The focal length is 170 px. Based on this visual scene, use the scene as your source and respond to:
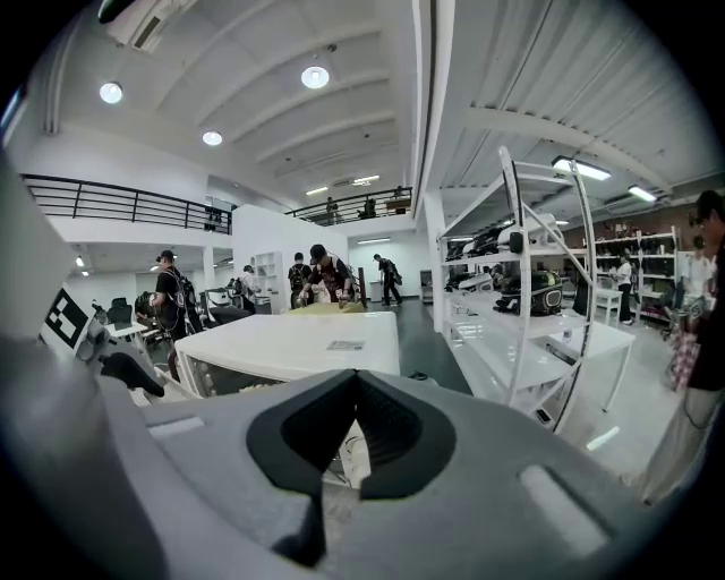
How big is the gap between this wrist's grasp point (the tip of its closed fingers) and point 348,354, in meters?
0.100

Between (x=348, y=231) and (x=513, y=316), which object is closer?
(x=513, y=316)

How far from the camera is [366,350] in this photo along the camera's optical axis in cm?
20.6

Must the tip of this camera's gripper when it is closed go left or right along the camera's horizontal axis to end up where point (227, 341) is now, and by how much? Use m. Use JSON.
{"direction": "left", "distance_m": 0.233}

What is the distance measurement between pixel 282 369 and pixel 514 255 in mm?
1053

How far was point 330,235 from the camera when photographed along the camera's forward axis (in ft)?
13.318

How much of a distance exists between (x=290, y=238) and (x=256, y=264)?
50.08 inches

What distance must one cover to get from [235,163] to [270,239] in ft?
11.888

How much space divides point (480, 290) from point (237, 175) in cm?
763.8

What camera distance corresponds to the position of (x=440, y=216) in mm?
2505

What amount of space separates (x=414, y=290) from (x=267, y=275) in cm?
454.5

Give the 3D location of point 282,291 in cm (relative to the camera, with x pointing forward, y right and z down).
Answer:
(430.8, -201.5, 12.2)

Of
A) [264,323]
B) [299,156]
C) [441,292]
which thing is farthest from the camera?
[299,156]

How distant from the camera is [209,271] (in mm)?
4140

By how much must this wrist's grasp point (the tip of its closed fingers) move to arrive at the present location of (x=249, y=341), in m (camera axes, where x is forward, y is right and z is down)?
(0.152, -0.181, 0.041)

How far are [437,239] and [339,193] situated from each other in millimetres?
6559

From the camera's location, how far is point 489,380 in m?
1.310

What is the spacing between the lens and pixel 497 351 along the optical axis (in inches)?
46.81

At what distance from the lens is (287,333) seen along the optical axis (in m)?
0.298

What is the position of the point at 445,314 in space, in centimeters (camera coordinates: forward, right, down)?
(260.3, 141.2, 44.5)

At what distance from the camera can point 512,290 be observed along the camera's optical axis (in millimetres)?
973

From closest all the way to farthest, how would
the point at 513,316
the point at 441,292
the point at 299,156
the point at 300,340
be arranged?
1. the point at 300,340
2. the point at 513,316
3. the point at 441,292
4. the point at 299,156

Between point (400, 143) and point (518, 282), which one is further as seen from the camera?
point (400, 143)

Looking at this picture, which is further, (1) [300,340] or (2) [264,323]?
(2) [264,323]

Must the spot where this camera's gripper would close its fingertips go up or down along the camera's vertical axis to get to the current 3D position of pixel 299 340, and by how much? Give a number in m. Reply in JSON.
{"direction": "down", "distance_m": 0.032}

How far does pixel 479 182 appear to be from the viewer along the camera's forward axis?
2504 mm

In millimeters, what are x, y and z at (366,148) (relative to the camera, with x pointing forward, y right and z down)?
(5304, 273, -5079)
